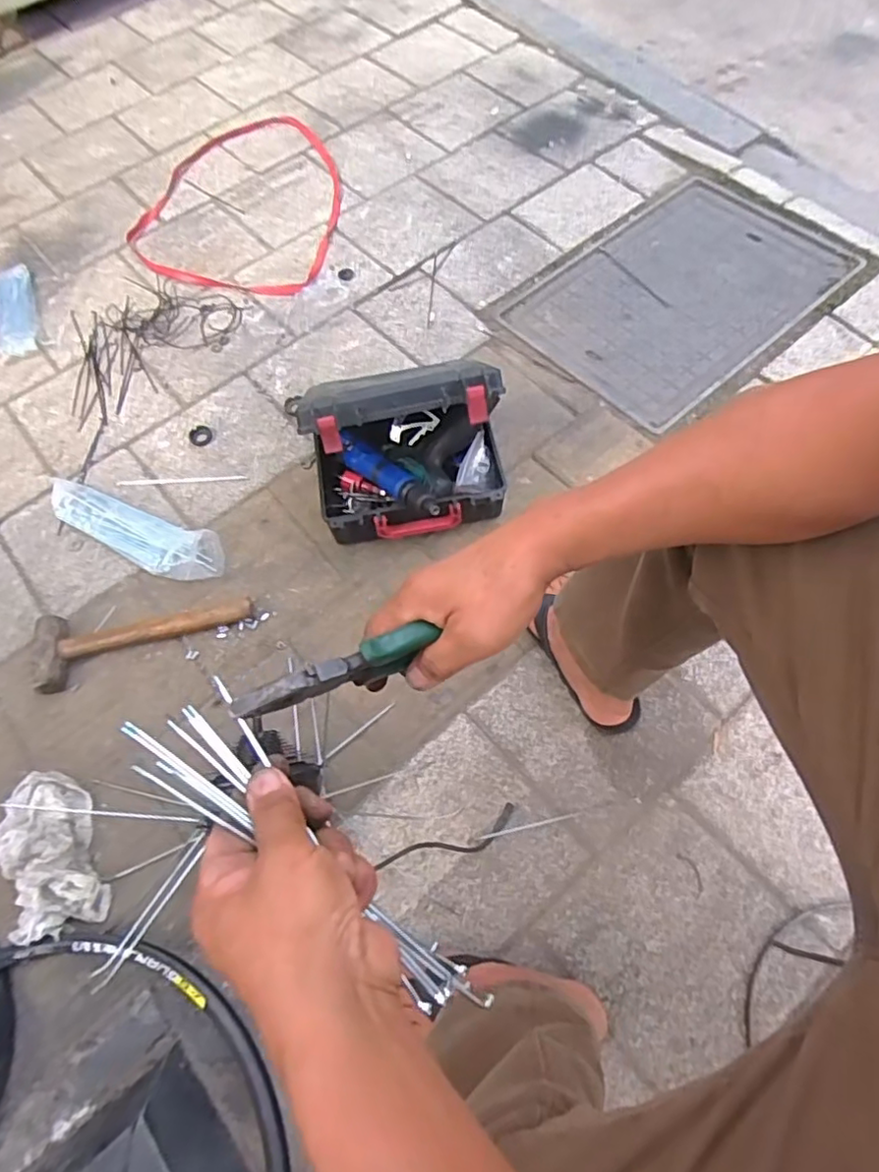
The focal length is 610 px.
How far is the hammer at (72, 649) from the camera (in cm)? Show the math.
Edges: (33, 636), (253, 617)
Real span across the view ≈ 32.4 cm
Apparent span = √((253 − 33)² + (636 − 617)²) = 221 px
Distance = focal length × real span / apparent span = 610 × 32.4 / 221 = 89.4 cm
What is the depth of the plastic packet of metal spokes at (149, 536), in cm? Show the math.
Edges: (50, 503), (225, 566)
Real span across the view ≈ 29.9 cm
Apparent span = √((225 − 50)² + (566 − 503)²) = 186 px
Distance = focal length × real span / apparent span = 610 × 29.9 / 186 = 98.1 cm
